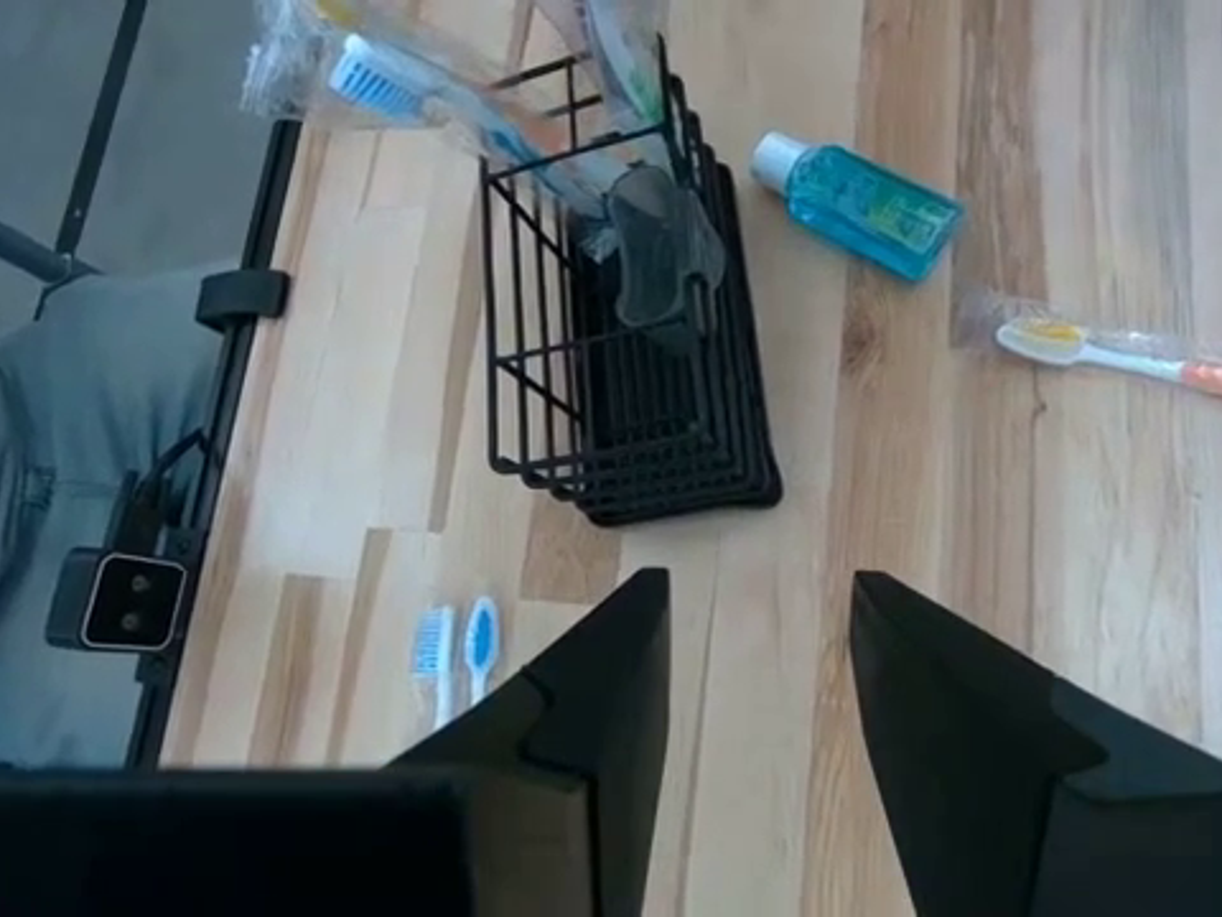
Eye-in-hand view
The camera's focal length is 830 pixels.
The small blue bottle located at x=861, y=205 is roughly 0.035 metres across.
